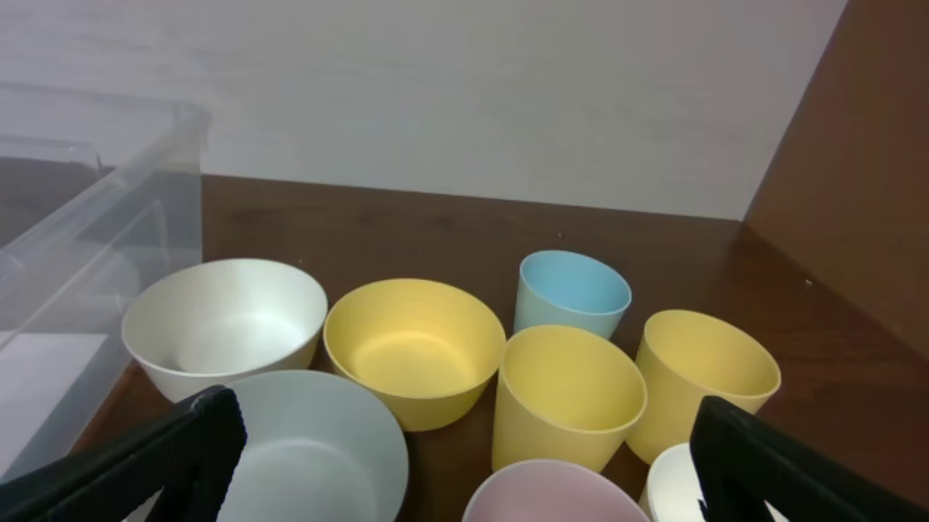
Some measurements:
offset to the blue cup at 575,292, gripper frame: right: 3.3in; down: 3.9in; forward: 9.4in
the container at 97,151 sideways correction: left: 10.9in
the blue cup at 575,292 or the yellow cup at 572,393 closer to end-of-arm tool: the yellow cup
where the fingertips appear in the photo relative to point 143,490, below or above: above
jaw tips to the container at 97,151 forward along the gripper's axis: 11.1in
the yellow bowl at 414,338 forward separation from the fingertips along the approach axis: 9.2in
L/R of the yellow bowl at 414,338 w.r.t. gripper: left
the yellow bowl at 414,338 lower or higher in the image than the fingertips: higher
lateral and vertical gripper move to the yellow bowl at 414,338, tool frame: left: 1.5in; down: 5.4in
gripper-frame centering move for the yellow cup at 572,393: right: 2.6in; down: 4.7in
